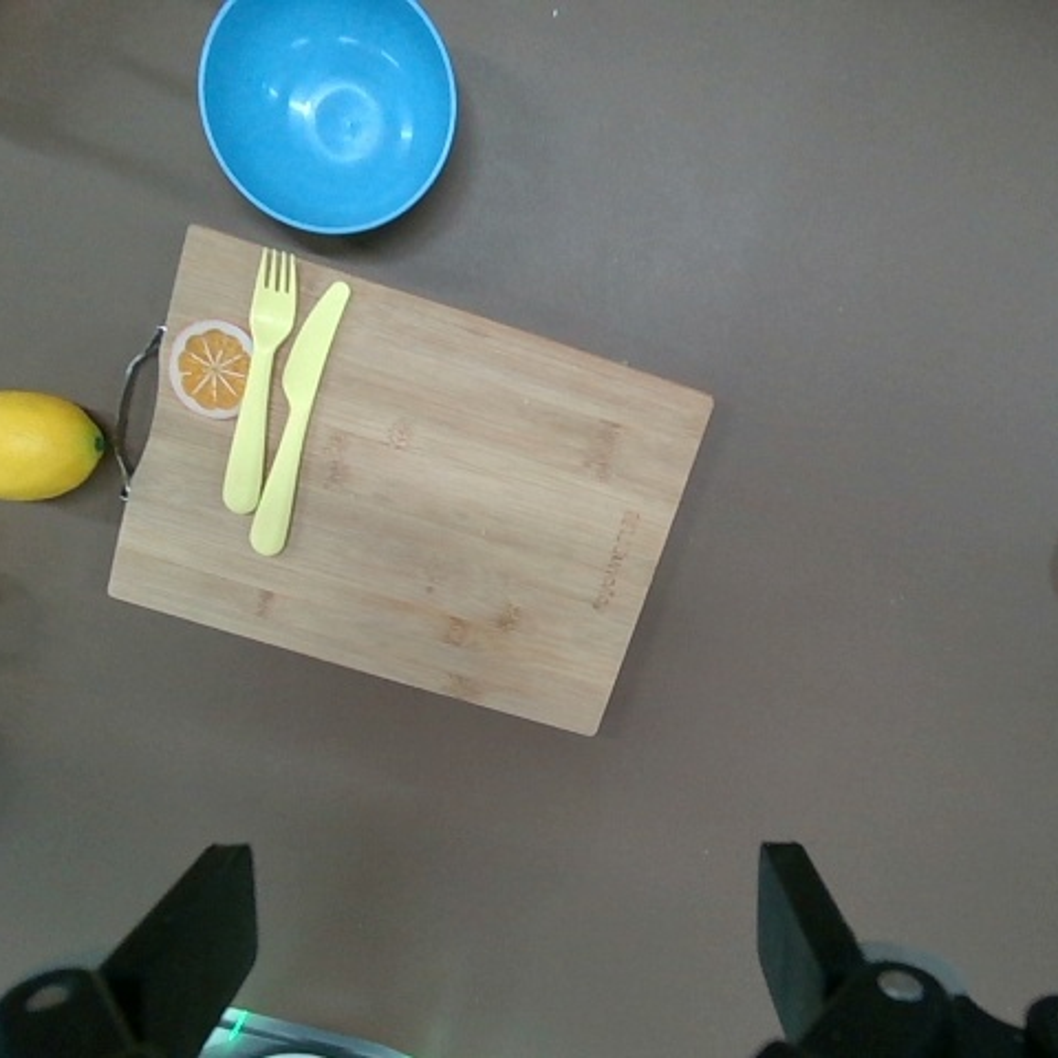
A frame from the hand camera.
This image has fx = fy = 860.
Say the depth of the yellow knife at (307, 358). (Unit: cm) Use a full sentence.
The range from the camera to the yellow knife at (307, 358) is 50.7 cm.
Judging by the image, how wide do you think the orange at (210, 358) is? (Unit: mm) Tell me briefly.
In reality, the orange at (210, 358) is 44 mm wide.
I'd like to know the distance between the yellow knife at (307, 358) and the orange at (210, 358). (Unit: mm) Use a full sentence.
The actual distance between the yellow knife at (307, 358) and the orange at (210, 358) is close to 57 mm.
